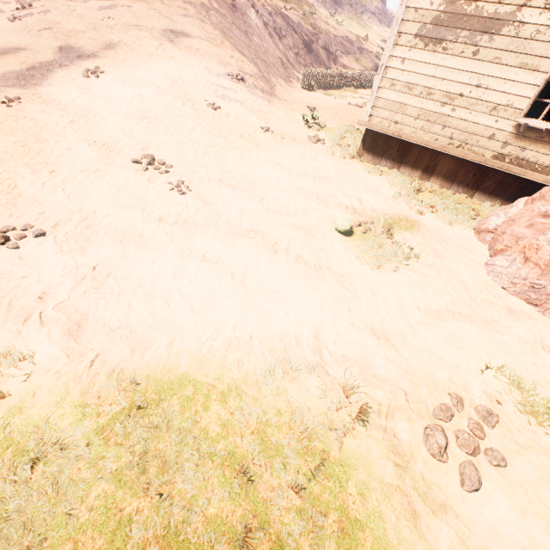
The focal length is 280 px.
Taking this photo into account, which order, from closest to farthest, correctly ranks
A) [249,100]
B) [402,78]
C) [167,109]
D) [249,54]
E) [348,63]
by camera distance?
[402,78]
[167,109]
[249,100]
[249,54]
[348,63]

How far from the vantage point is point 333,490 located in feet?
7.13

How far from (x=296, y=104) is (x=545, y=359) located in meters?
13.6

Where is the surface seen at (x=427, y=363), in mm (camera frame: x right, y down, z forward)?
(1796, 1037, 3238)

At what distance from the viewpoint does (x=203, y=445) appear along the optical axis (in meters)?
2.22

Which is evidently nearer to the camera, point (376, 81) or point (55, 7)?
point (376, 81)

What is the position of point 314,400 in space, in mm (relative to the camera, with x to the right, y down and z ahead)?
(382, 1220, 2684)

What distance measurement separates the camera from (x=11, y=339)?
266 centimetres

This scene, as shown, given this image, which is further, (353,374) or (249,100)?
(249,100)

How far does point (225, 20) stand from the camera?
14484 millimetres

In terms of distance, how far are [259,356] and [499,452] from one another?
2.40m

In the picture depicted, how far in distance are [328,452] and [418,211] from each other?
5582mm

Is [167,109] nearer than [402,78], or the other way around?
[402,78]

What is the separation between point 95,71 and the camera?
331 inches

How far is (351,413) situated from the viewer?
2.65 m

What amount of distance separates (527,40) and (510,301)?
206 inches

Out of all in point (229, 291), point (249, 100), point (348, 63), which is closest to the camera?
point (229, 291)

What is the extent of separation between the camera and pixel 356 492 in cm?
219

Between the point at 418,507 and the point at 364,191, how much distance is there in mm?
5995

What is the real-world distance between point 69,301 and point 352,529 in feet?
11.3

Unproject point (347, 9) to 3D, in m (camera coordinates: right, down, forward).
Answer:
(11.42, -41.70, 43.25)

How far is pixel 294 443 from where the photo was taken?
238 centimetres

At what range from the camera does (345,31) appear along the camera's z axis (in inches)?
1194
